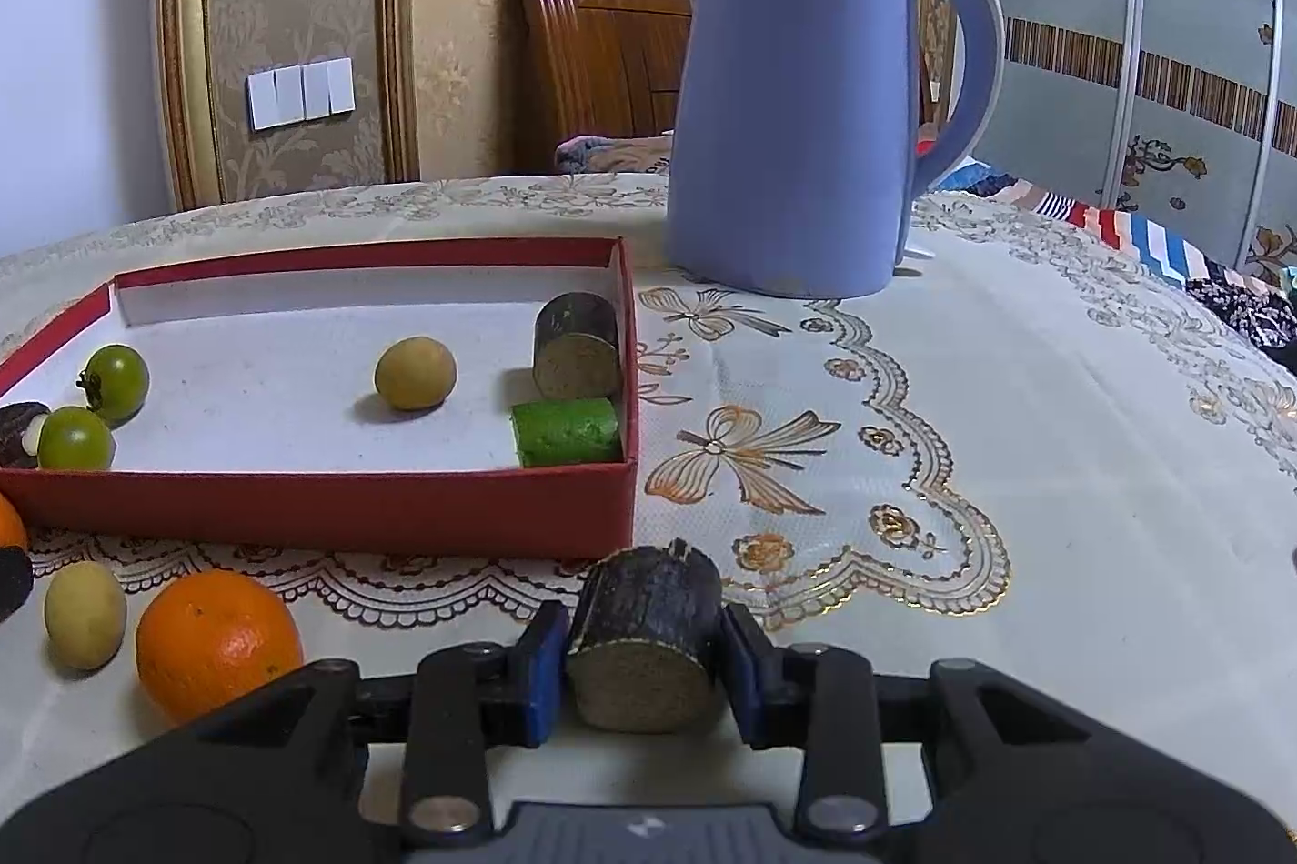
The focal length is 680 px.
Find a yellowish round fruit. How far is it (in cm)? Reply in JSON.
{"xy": [415, 372], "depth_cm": 23.9}
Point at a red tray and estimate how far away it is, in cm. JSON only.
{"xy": [299, 511], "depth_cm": 17.4}
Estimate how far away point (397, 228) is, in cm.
46.5
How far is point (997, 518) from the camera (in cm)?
21.2
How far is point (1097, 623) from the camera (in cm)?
17.1
